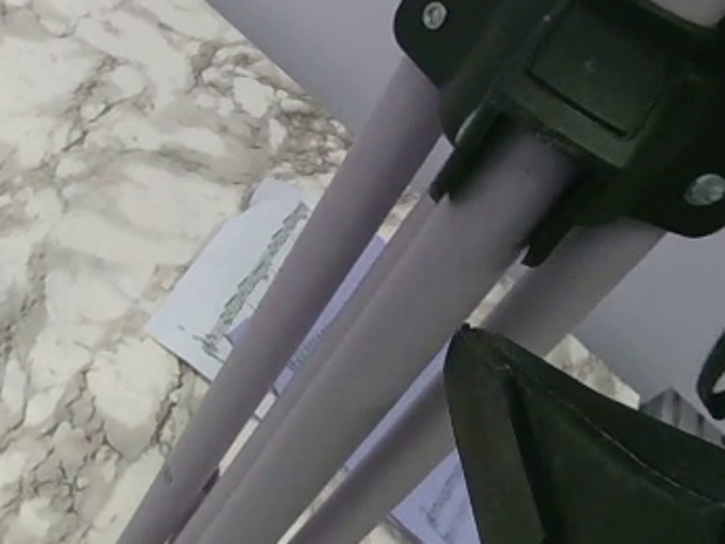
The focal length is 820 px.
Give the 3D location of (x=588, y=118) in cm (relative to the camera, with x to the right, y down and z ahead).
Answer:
(2.8, -1.9, 10.7)

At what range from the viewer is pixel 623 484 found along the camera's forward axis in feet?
0.294

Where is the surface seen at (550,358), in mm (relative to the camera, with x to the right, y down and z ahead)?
(158, 73, 728)

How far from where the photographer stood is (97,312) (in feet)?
1.461

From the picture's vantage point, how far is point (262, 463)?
0.161 metres

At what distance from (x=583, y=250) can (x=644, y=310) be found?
2.212ft

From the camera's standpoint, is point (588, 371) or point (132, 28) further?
point (588, 371)

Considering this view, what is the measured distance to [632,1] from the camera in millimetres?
105

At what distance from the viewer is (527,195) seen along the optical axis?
0.378 ft

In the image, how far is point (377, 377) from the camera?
0.141 metres

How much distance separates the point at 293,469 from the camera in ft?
0.512

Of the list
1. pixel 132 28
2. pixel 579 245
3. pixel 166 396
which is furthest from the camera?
pixel 132 28

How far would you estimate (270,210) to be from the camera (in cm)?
60.3

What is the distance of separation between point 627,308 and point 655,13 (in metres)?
0.708

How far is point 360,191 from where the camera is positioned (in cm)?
17.5

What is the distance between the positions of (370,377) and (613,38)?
0.217 feet

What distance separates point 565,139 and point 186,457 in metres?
0.159

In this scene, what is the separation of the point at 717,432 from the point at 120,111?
2.006ft

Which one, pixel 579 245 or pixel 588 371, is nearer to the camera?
pixel 579 245

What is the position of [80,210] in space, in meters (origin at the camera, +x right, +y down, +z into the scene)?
(-0.172, -0.038, 0.483)

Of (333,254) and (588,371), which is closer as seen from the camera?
(333,254)

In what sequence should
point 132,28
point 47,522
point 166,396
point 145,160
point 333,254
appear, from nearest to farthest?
point 333,254
point 47,522
point 166,396
point 145,160
point 132,28

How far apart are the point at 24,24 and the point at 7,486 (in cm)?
35.2
